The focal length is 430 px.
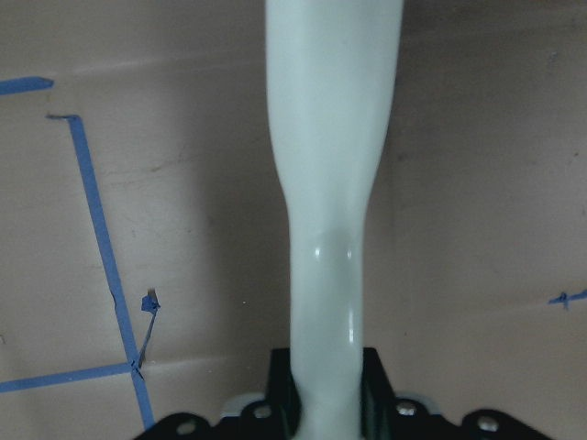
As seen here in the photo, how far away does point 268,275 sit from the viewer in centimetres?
36.2

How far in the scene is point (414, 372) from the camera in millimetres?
393

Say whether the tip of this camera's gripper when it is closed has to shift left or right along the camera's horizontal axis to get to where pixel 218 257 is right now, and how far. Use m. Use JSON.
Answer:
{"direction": "left", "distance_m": 0.077}

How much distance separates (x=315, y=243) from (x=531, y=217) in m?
0.308

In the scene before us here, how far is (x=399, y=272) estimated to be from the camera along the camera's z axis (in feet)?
1.212

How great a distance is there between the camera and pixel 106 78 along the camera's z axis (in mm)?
316

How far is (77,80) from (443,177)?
0.967 ft

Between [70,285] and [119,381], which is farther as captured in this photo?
[119,381]

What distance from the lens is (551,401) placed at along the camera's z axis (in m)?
0.415

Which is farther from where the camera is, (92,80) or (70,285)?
(70,285)

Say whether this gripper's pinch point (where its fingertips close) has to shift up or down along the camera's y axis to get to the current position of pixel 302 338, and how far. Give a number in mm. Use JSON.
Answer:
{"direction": "up", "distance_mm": 21}

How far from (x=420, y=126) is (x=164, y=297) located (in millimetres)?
255

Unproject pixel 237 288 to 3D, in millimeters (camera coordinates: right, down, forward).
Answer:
(-50, 57, 363)

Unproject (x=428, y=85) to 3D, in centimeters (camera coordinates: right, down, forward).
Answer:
(10.4, -10.7, 33.4)

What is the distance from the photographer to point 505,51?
332 mm

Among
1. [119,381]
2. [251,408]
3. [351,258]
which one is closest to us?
[251,408]

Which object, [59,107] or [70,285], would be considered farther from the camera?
[70,285]

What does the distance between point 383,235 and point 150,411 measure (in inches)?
10.33

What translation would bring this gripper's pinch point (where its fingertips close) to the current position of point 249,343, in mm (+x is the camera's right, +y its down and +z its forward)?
(-54, 50, 216)

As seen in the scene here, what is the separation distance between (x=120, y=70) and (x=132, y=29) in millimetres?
30

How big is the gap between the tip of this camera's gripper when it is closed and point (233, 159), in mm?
215

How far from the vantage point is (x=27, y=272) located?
1.137 feet

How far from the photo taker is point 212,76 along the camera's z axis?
12.63 inches

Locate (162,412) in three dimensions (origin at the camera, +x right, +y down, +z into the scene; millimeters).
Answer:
(-121, 174, 387)

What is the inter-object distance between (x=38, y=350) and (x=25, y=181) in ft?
0.479

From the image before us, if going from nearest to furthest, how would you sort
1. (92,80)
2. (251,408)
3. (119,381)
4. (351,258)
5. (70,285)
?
(251,408) → (351,258) → (92,80) → (70,285) → (119,381)

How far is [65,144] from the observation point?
0.325m
